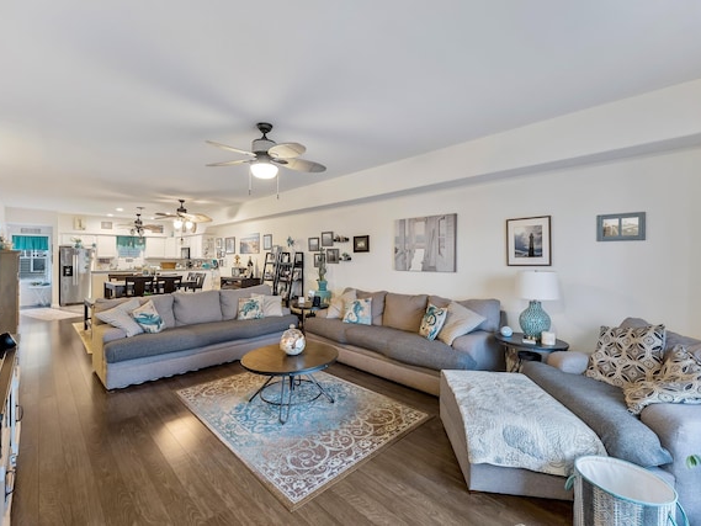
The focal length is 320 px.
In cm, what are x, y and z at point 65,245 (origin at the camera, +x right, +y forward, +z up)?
(-780, 844, 47)

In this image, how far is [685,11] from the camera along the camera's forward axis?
1.78m

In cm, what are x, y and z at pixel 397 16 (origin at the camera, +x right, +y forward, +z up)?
(25, 174, 133)

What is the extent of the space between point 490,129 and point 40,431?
15.9ft

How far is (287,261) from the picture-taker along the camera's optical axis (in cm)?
656

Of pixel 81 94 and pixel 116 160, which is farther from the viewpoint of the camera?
pixel 116 160

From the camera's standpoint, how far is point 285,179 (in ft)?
17.0

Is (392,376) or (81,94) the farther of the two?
(392,376)

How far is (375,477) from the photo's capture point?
210 centimetres

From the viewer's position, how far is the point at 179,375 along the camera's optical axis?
3772 mm

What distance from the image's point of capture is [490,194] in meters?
3.93

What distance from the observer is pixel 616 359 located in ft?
8.36

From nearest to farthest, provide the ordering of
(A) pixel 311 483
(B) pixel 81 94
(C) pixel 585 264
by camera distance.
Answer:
(A) pixel 311 483, (B) pixel 81 94, (C) pixel 585 264

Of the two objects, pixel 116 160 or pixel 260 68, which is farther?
pixel 116 160

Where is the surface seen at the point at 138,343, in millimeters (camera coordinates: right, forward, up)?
(-2307, 3382, -869)

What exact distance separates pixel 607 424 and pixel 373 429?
1554mm

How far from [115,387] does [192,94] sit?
3043 mm

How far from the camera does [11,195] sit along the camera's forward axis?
593 cm

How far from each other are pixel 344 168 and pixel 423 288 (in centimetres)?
205

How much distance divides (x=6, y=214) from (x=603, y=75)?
1123 centimetres

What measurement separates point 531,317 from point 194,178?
493 cm

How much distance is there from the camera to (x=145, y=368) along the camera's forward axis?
3.47 metres

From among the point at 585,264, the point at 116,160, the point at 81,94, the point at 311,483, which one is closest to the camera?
the point at 311,483
